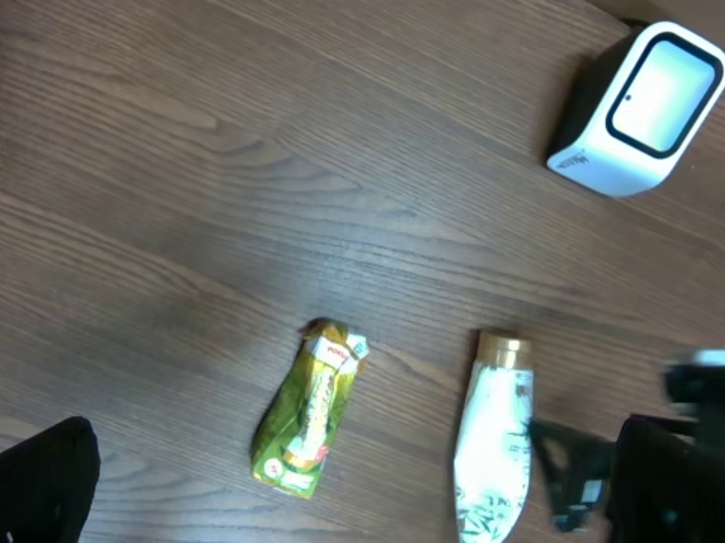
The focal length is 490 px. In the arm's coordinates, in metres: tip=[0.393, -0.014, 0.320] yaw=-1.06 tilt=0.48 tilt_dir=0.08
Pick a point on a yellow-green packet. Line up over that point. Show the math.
Yellow-green packet: at (299, 427)
Where the gripper would land: (264, 305)
Gap right in the image ≈ 0.025 m
Gap up in the image ≈ -0.091 m
Image right, in the arm's axes = (cos(yaw), sin(yaw)) = (cos(-1.06), sin(-1.06)) = (0.489, -0.872)
Image up, in the arm's axes = (-sin(yaw), cos(yaw)) = (0.872, 0.489)
Move = gap right · image right + gap up · image up = 0.025 · (0.489, -0.872) + (-0.091) · (0.872, 0.489) = (-0.067, -0.066) m
Goal = tip + move = (0.393, -0.014) + (-0.067, -0.066) = (0.326, -0.080) m
Length of the move = √((-0.067)² + (-0.066)²) = 0.094 m
Already lined up (within 0.02 m)? 0.094 ≥ 0.02, so no
